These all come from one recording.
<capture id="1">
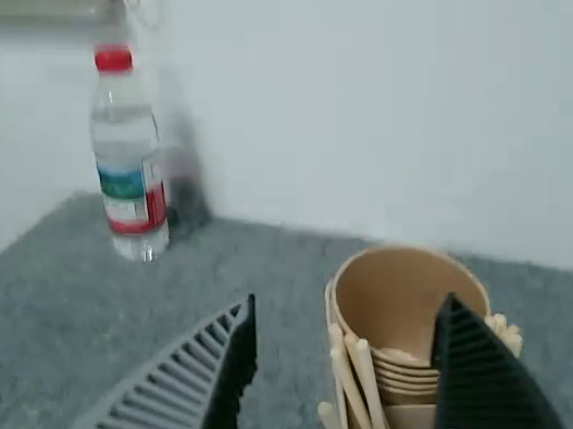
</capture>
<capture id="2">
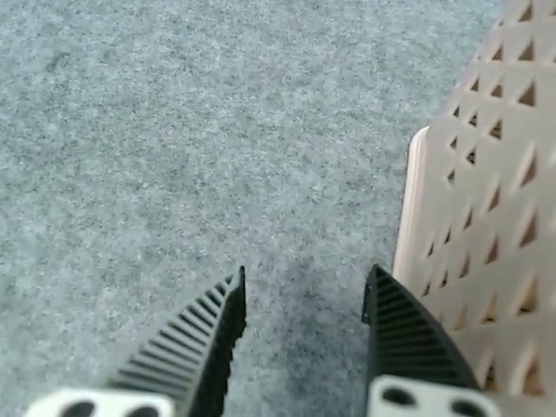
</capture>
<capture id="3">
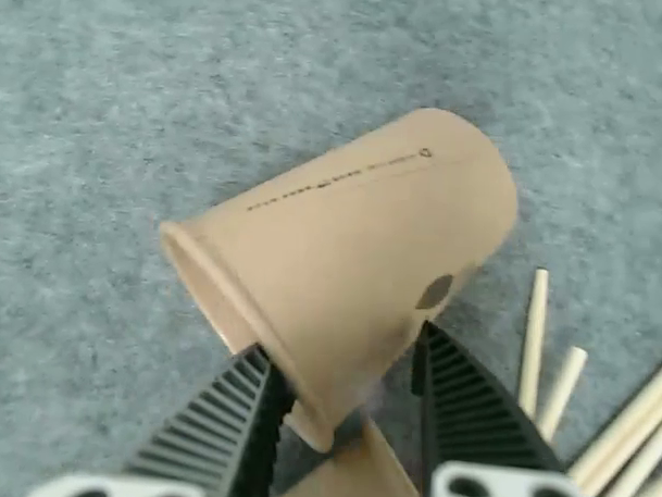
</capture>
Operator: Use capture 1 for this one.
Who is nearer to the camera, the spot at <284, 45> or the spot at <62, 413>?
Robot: the spot at <62, 413>
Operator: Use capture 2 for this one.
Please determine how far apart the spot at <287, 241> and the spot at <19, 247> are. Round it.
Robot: 0.12 metres
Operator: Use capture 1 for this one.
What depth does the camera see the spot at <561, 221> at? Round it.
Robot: 0.48 metres
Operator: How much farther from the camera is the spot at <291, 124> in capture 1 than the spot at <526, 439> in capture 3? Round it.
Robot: 0.41 metres
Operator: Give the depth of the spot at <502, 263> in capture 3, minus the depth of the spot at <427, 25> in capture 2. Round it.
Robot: -0.03 metres
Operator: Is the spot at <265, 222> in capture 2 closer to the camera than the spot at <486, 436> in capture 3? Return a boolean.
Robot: false
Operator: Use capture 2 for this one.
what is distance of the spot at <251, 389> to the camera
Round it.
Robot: 0.16 metres
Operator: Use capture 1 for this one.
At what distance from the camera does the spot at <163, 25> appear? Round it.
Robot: 0.46 metres
